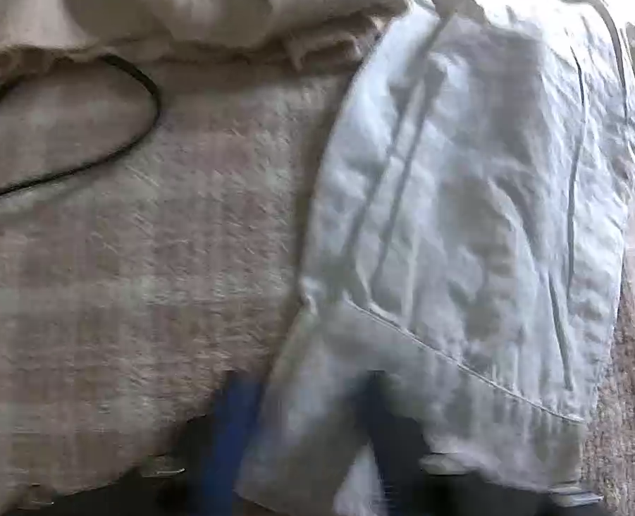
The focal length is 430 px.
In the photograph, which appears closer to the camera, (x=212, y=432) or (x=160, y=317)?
(x=212, y=432)

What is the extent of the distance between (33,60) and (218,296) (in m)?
0.131

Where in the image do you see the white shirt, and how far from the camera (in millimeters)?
[473,185], 160 millimeters

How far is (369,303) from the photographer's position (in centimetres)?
13.8

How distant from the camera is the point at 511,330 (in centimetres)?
14.0

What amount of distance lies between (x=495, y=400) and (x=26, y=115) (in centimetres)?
21.0

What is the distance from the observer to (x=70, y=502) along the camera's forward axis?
0.213 feet

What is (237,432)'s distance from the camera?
96mm

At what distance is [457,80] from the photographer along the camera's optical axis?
0.600 ft

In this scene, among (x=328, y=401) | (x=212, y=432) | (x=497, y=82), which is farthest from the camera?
(x=497, y=82)

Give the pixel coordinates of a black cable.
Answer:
(36, 182)

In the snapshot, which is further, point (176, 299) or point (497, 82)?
point (497, 82)

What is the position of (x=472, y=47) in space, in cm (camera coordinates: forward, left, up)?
(19.4, -8.0, 10.7)

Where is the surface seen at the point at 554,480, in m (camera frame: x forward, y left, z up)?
(0.128, -0.088, -0.081)

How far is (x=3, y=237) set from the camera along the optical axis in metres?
0.126

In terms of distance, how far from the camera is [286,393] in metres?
0.124

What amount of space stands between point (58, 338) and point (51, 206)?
0.049 meters

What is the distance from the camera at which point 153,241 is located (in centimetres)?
13.7

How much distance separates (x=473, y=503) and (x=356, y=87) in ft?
0.521
